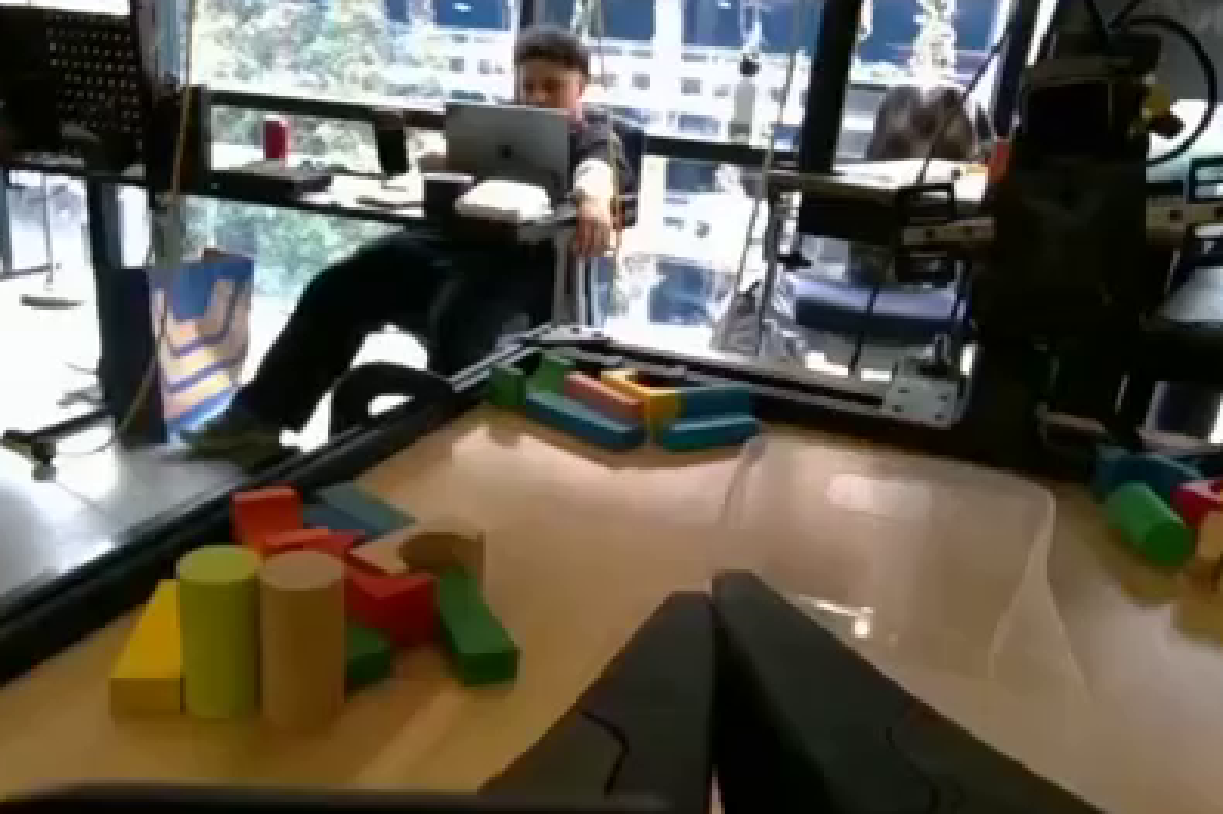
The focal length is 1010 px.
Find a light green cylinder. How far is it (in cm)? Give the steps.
Pixel: (221, 567)
Edge pixels: (218, 546), (218, 716)
Span in the image = 716 - 546 = 170 px
Actual span ≈ 6.5 cm
Distance = focal length × actual span / span in the image = 1010 × 6.5 / 170 = 38.6 cm
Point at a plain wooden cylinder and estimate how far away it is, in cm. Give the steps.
Pixel: (304, 645)
Edge pixels: (303, 552), (303, 728)
Span in the image = 728 - 552 = 176 px
Actual span ≈ 6.7 cm
Distance = focal length × actual span / span in the image = 1010 × 6.7 / 176 = 38.4 cm
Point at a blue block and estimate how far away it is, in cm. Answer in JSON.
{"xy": [571, 416], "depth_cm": 69.4}
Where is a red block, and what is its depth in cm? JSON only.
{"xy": [394, 598], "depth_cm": 42.2}
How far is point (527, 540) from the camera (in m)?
0.538
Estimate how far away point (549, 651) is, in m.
0.440
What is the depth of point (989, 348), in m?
0.703
